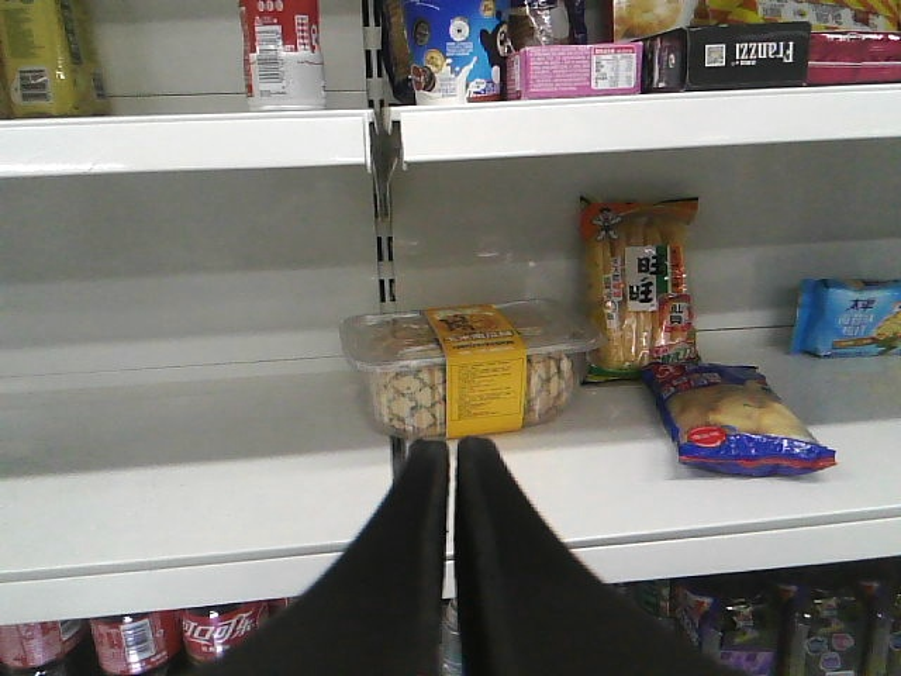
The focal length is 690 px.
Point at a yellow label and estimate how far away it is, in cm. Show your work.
Pixel: (483, 345)
Edge pixels: (446, 374), (525, 360)
Span in pixels = √((525 − 446)² + (374 − 360)²) = 80 px
Real span ≈ 7.1 cm
Depth = focal length × real span / span in pixels = 690 × 7.1 / 80 = 61.2 cm
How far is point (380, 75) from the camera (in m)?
0.740
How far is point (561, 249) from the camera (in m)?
0.814
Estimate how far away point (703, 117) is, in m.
0.411
